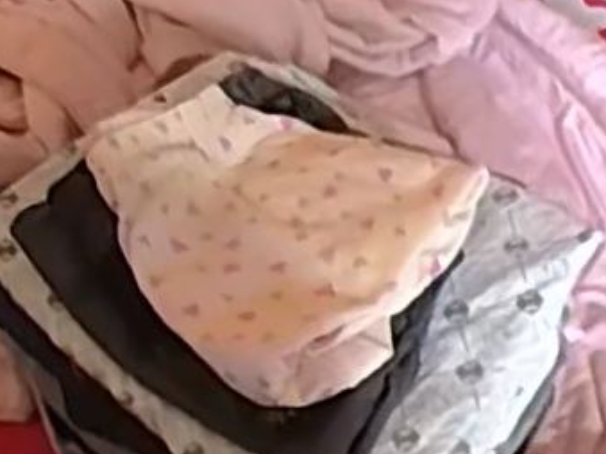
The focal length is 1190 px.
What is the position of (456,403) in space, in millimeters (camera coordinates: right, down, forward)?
(75, 86, 581)

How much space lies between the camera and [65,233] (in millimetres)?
659

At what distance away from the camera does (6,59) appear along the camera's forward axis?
984 mm

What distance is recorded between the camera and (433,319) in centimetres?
61.1

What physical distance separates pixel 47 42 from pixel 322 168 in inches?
16.16

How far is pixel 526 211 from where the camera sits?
636mm

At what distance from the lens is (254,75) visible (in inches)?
28.21

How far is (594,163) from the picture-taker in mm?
970

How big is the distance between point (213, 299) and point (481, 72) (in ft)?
1.699

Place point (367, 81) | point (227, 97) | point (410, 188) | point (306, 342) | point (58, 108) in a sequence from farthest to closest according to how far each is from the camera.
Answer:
point (367, 81)
point (58, 108)
point (227, 97)
point (410, 188)
point (306, 342)

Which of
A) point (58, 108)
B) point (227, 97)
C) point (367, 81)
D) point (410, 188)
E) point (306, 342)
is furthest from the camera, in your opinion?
point (367, 81)

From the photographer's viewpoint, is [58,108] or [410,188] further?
[58,108]

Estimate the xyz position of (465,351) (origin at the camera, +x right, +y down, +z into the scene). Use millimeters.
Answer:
(81, 62, 596)

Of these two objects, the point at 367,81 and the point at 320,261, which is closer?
the point at 320,261

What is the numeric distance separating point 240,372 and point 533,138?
1.660 ft

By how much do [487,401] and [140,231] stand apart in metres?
0.197

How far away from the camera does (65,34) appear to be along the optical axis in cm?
97.0

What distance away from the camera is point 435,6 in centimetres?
105.2

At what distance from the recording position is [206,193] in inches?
25.18

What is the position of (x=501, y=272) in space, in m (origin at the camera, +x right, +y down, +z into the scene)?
(0.102, 0.023, 0.617)

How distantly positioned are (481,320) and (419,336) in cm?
3.5

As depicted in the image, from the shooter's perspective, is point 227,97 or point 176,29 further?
point 176,29

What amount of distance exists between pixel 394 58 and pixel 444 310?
18.55 inches
